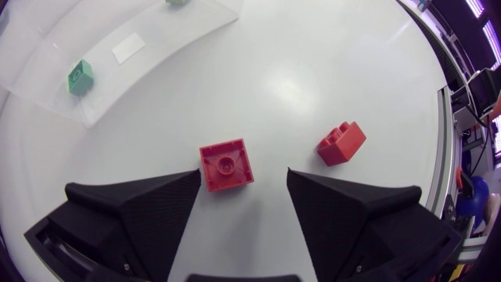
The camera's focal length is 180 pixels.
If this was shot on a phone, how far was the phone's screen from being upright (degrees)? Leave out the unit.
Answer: 75
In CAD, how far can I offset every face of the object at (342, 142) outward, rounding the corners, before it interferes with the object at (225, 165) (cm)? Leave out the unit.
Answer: 6.1
